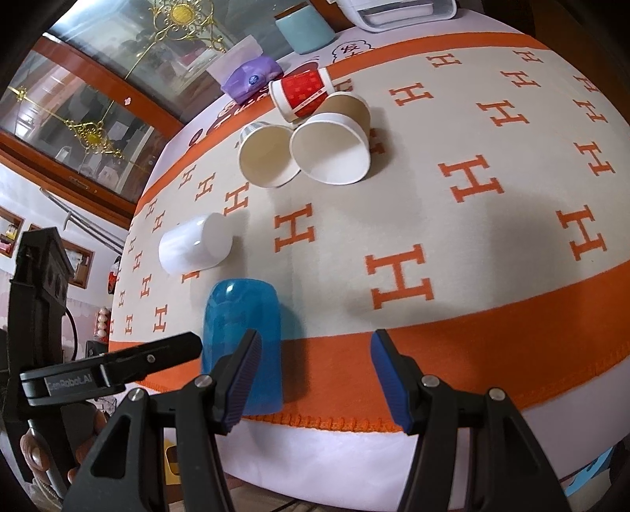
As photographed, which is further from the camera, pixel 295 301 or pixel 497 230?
pixel 295 301

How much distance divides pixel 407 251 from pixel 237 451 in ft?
0.83

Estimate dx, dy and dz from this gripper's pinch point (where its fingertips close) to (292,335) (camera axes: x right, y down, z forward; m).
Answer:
(-0.021, 0.018, 0.071)

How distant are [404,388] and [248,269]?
0.21 m

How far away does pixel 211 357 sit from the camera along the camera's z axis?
0.15 meters

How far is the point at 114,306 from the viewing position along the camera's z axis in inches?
18.87

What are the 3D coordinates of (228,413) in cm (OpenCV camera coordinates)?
(-2.8, 4.5, 6.3)

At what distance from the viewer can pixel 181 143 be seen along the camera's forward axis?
0.57 metres

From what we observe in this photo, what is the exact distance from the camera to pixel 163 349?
115 mm

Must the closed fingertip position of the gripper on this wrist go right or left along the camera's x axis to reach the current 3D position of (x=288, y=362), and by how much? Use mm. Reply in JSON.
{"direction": "left", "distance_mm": 25}

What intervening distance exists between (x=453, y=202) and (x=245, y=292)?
0.584ft

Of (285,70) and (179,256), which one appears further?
(285,70)

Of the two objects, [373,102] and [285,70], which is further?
[285,70]

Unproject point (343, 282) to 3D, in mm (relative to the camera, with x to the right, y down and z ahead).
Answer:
(22, 9, 192)

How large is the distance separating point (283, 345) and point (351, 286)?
7.8cm

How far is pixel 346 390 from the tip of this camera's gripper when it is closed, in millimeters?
67

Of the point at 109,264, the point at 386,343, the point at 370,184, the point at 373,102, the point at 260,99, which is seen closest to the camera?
the point at 386,343

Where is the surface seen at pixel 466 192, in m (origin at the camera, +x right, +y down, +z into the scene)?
(0.123, -0.064, 0.161)

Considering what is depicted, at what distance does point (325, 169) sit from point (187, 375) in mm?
289

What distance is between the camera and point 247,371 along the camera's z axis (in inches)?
3.54

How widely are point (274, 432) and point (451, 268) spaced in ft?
0.66

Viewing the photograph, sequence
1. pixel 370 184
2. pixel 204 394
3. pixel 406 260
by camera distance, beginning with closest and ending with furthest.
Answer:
pixel 204 394 → pixel 406 260 → pixel 370 184

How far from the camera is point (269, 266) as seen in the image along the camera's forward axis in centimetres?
23.6

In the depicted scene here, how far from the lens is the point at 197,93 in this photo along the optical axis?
578mm

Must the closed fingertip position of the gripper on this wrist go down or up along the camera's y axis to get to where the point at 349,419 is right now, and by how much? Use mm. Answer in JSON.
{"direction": "down", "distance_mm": 74}

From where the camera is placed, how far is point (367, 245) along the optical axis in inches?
7.55

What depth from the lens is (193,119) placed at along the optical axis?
0.64m
